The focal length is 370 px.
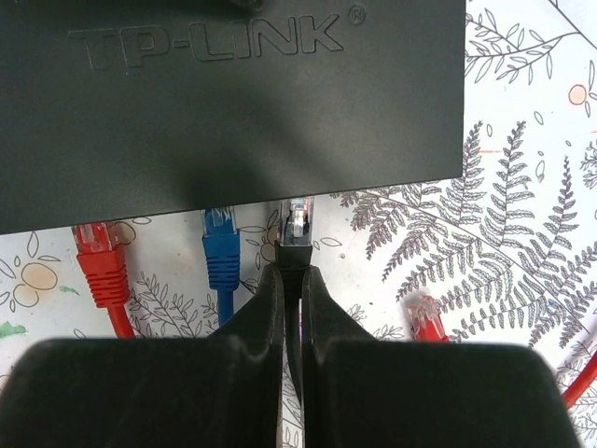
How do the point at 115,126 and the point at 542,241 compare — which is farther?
the point at 542,241

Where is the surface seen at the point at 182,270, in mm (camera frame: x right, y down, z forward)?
(-47, 17, 148)

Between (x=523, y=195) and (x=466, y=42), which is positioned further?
(x=523, y=195)

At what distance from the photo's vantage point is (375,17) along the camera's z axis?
110 mm

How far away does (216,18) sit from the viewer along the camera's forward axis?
10.4cm

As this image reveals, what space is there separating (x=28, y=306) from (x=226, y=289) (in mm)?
79

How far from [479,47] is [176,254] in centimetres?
14.5

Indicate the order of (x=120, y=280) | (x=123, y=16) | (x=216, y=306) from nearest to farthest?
(x=123, y=16)
(x=120, y=280)
(x=216, y=306)

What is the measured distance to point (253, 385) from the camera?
4.6cm

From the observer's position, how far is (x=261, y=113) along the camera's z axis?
4.45 inches

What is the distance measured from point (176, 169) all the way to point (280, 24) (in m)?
0.05

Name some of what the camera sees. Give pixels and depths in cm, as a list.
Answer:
- black plug (296, 224): 13.6 cm
- box (233, 103): 11.1 cm
- blue plug (221, 247): 13.7 cm
- red plug (98, 257): 13.0 cm

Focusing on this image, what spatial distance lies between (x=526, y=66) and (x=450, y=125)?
0.06 meters

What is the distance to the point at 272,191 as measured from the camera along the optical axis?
12.0cm

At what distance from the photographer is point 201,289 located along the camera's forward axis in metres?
0.15

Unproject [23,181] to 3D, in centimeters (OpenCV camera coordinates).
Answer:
(-8.2, -1.4, 10.8)

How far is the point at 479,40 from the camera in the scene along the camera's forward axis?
0.465 feet

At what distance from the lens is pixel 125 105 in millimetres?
107
